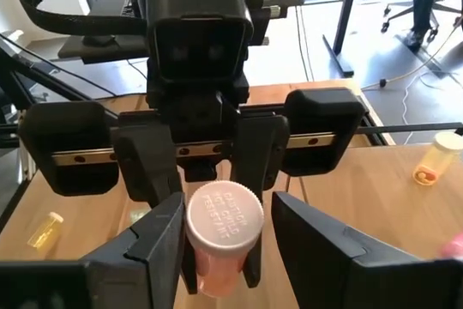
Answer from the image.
Input: Reading this image like a line of English text, which would you reach first, the yellow bottle at (447, 147) or the pink bottle at (225, 215)?
Output: the pink bottle
Input: If the pink bottle at (225, 215) is dragged toward the yellow bottle at (447, 147), which side of the pink bottle at (225, 215) trails, right or left?
Output: left
Input: Measuring distance in pixels from the image's bottom edge, which of the yellow bottle at (447, 147) or the pink bottle at (225, 215) is closer?
Output: the pink bottle
Input: Would an on-camera flash light the yellow bottle at (447, 147) less strongly than the pink bottle at (225, 215)?
Output: yes
